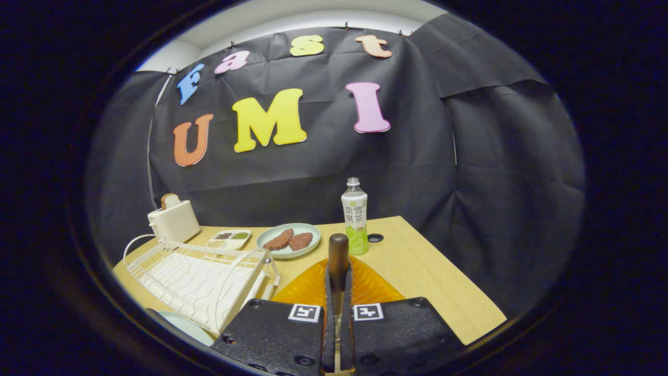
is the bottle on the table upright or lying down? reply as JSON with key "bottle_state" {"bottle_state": "upright"}
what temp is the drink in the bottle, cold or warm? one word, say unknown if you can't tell Unknown
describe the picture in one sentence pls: A fisheye view from a gripper holding a dark-handled tool over a wooden table with a white rack, a toaster, a plate of brown patty-like food and a bottle, in front of a black cloth with colorful letters spelling "Fast UMI".
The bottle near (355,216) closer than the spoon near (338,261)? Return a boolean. False
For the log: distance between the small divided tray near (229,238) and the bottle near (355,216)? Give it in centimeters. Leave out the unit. 45.7
